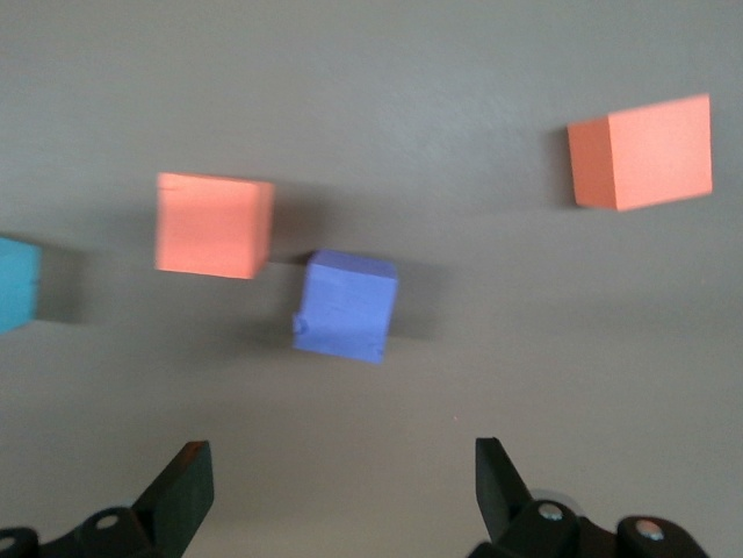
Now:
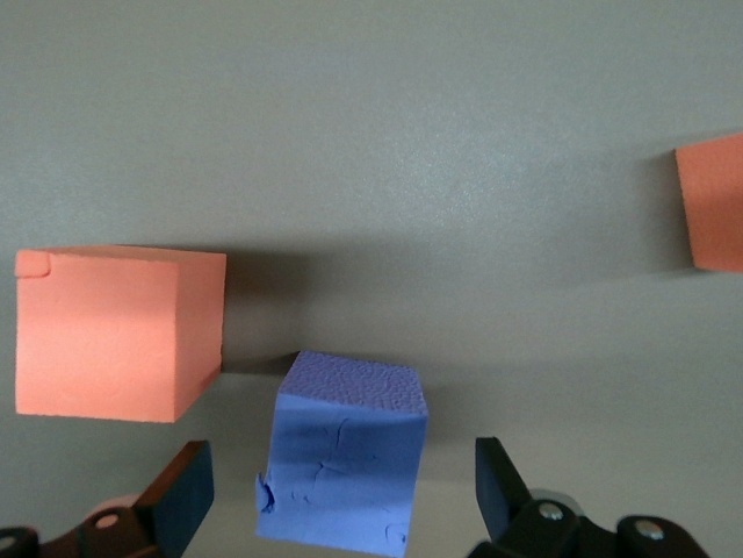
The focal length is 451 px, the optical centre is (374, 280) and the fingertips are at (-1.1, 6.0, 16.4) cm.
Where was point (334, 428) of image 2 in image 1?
[343, 286]
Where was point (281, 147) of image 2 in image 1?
[312, 113]
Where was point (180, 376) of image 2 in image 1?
[252, 252]
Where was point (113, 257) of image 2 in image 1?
[217, 180]
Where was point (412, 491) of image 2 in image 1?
[386, 326]
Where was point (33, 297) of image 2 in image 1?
[167, 201]
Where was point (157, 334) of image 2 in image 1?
[241, 225]
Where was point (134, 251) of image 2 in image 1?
[227, 178]
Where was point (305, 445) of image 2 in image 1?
[326, 296]
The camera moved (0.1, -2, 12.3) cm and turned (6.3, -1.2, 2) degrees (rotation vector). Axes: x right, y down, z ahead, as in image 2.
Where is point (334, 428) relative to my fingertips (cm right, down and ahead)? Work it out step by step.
Match in image 1: (343, 286)
Lens distortion: small
With the camera's turn undone = (343, 286) rotated by (-6.3, 1.2, -2) degrees = (353, 337)
Shift in y = 337 - 428 = -91 px
Pixels from centre = 337 - 280 = 57 px
Depth = (focal length * move down - pixels from centre * move ahead) / shift = (451 * (-2) - 57 * 12.3) / (-91) = (-902 - 701.1) / (-91) = -1603.1 / (-91) = 17.6 cm
Right of the camera = (x - centre x) * depth / focal length = (334 - 374) * 17.6 / 451 = -1.6 cm
Down from the camera = (y - centre y) * depth / focal length = (428 - 280) * 17.6 / 451 = 5.8 cm
Offset = (right, down, depth) - fingertips = (-1.6, 5.8, 17.6) - (-1.1, 6.0, 16.4) = (-0.5, -0.2, 1.2) cm
Between the fingers? maybe
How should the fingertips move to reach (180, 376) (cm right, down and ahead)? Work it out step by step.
Match in image 1: (252, 252)
Lens distortion: small
With the camera's turn undone = (252, 252) rotated by (-6.3, 1.2, -2) degrees = (262, 306)
Shift in x = 262 - 180 = 82 px
Pixels from centre = 262 - 374 = -112 px
Depth = (focal length * move right - pixels from centre * move ahead) / shift = (451 * 0.1 - (-112) * 12.3) / 82 = (45.1 - (-1377.6)) / 82 = 1422.7 / 82 = 17.4 cm
Right of the camera = (x - centre x) * depth / focal length = (180 - 374) * 17.4 / 451 = -7.5 cm
Down from the camera = (y - centre y) * depth / focal length = (376 - 280) * 17.4 / 451 = 3.7 cm
Offset = (right, down, depth) - fingertips = (-7.5, 3.7, 17.4) - (-1.1, 6.0, 16.4) = (-6.4, -2.3, 1.0) cm
Between the fingers? no
